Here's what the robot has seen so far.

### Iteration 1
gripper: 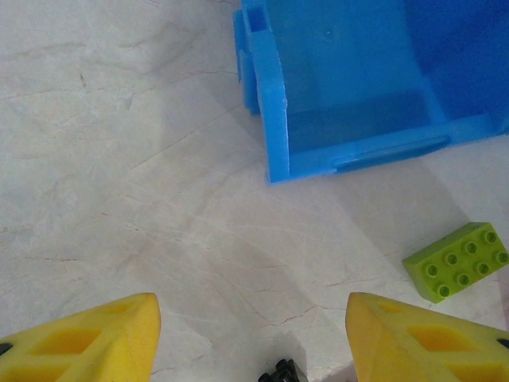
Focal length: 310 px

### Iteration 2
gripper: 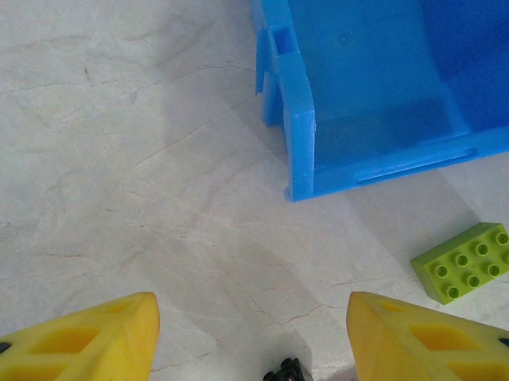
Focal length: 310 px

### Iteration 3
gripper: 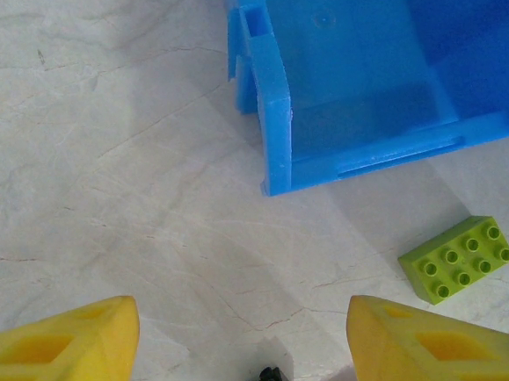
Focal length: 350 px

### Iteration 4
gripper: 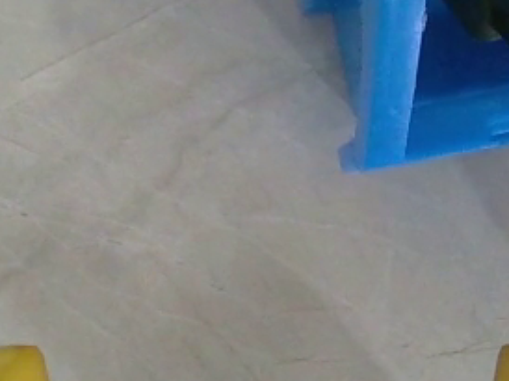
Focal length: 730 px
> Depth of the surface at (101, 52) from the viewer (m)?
0.258 meters
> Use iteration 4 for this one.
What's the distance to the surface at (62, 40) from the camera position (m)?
0.257 meters
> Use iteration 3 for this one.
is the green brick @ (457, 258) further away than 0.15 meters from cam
yes
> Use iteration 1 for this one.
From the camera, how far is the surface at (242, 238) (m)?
0.238 meters
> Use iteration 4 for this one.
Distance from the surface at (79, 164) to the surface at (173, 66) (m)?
0.048 meters
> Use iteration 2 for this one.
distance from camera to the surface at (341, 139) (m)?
0.236 meters
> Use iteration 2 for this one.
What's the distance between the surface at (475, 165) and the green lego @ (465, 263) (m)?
0.078 meters
